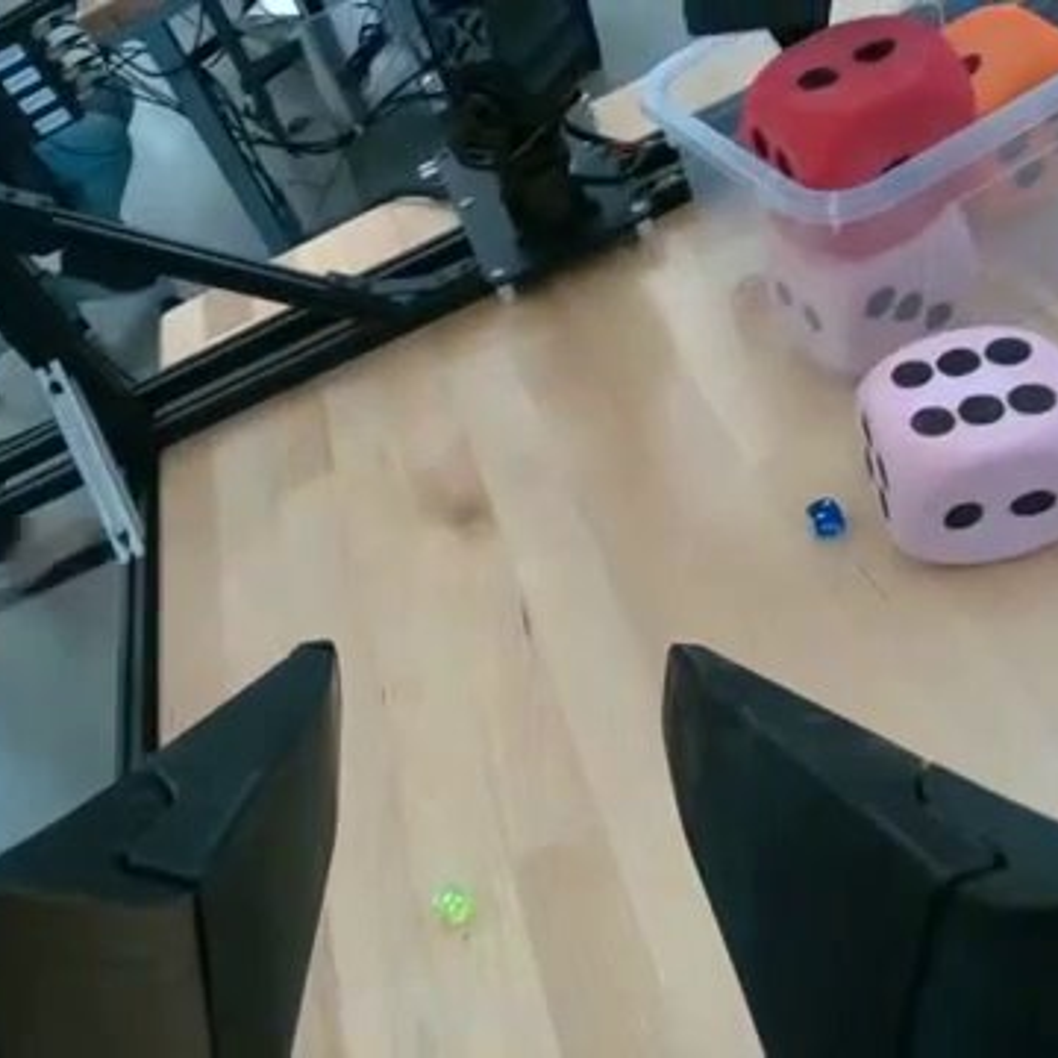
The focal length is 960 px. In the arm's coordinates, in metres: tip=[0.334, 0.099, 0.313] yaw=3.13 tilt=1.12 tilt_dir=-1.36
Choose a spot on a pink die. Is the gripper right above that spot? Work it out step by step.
Pink die: at (980, 424)
Where the gripper would land: below the image
Gap right in the image ≈ 0.129 m
Gap up in the image ≈ 0.234 m
Image right, in the arm's axes = (cos(yaw), sin(yaw)) = (cos(3.13), sin(3.13)) = (-1.000, 0.012)
Image up, in the arm's axes = (-sin(yaw), cos(yaw)) = (-0.012, -1.000)
Move = gap right × image right + gap up × image up = 0.129 × (-1.000, 0.012) + 0.234 × (-0.012, -1.000) = (-0.132, -0.232) m
New position = tip + move = (0.334, 0.099) + (-0.132, -0.232) = (0.202, -0.133) m
Distance to move = √((-0.132)² + (-0.232)²) = 0.267 m
Lined up (within 0.02 m)? 0.267 ≥ 0.02, so no
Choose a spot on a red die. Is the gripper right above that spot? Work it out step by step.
Red die: at (862, 92)
Where the gripper would land: below the image
Gap right in the image ≈ 0.127 m
Gap up in the image ≈ 0.360 m
Image right, in the arm's axes = (cos(yaw), sin(yaw)) = (cos(3.13), sin(3.13)) = (-1.000, 0.012)
Image up, in the arm's axes = (-sin(yaw), cos(yaw)) = (-0.012, -1.000)
Move = gap right × image right + gap up × image up = 0.127 × (-1.000, 0.012) + 0.360 × (-0.012, -1.000) = (-0.131, -0.358) m
New position = tip + move = (0.334, 0.099) + (-0.131, -0.358) = (0.203, -0.259) m
Distance to move = √((-0.131)² + (-0.358)²) = 0.381 m
Lined up (within 0.02 m)? 0.381 ≥ 0.02, so no
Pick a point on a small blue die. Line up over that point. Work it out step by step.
Small blue die: at (824, 512)
Where the gripper would land: below the image
Gap right in the image ≈ 0.067 m
Gap up in the image ≈ 0.261 m
Image right, in the arm's axes = (cos(yaw), sin(yaw)) = (cos(3.13), sin(3.13)) = (-1.000, 0.012)
Image up, in the arm's axes = (-sin(yaw), cos(yaw)) = (-0.012, -1.000)
Move = gap right × image right + gap up × image up = 0.067 × (-1.000, 0.012) + 0.261 × (-0.012, -1.000) = (-0.070, -0.260) m
New position = tip + move = (0.334, 0.099) + (-0.070, -0.260) = (0.264, -0.161) m
Distance to move = √((-0.070)² + (-0.260)²) = 0.269 m
Lined up before the move (within 0.02 m)? 0.269 ≥ 0.02, so no
